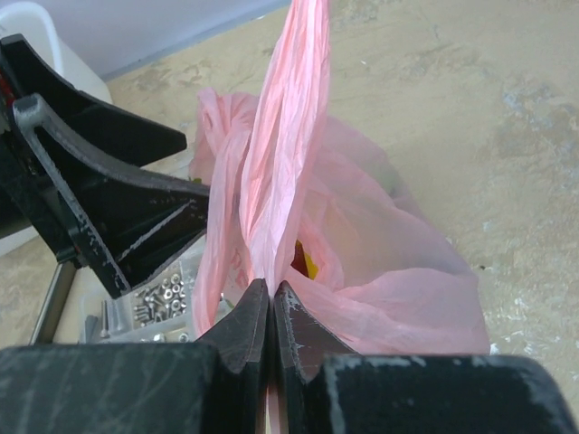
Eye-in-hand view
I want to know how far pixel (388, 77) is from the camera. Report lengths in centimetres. 47.3 cm
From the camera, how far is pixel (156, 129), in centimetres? 27.7 cm
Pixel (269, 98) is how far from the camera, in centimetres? 13.4 cm
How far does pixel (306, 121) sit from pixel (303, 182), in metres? 0.019 m
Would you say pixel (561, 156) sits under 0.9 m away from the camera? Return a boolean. True
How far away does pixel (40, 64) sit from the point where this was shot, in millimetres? 223 mm
